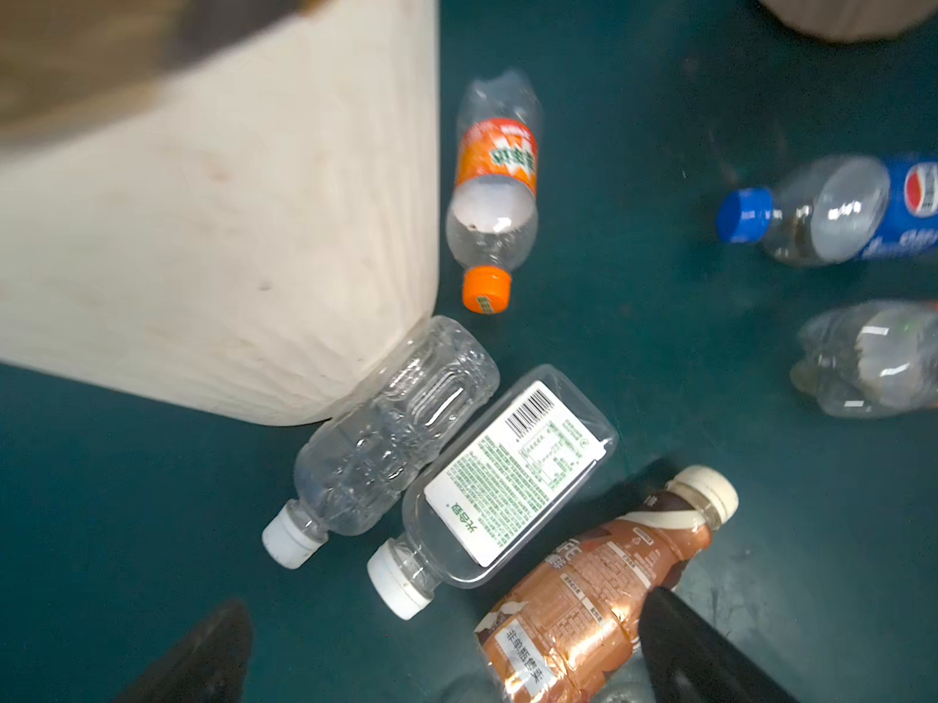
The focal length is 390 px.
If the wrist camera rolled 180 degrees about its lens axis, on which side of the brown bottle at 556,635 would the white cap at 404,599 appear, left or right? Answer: Right.
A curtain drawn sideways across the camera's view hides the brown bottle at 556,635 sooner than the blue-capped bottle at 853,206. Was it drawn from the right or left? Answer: Left.
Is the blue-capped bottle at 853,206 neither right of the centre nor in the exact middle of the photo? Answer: No.
